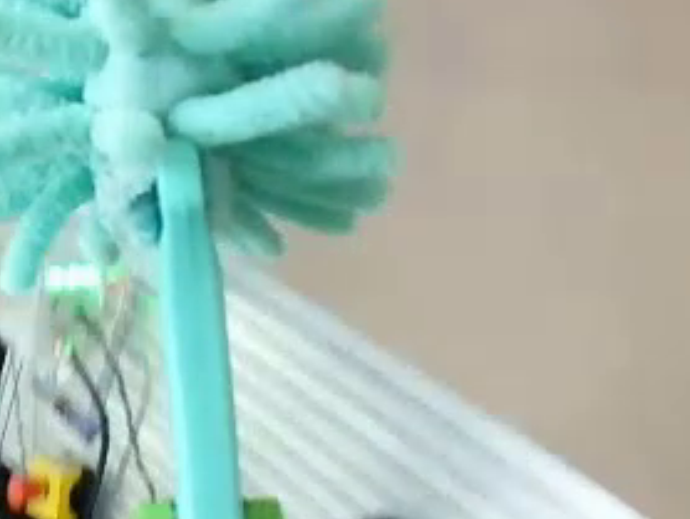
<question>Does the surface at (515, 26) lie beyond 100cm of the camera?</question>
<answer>No</answer>
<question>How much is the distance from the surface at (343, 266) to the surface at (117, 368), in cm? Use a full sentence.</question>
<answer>Going straight from the surface at (343, 266) to the surface at (117, 368) covers 48.1cm.</answer>
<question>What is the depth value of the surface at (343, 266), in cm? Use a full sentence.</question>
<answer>Measured from the camera, the surface at (343, 266) is 68.4cm away.</answer>
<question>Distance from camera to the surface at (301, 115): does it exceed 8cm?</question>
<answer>Yes</answer>
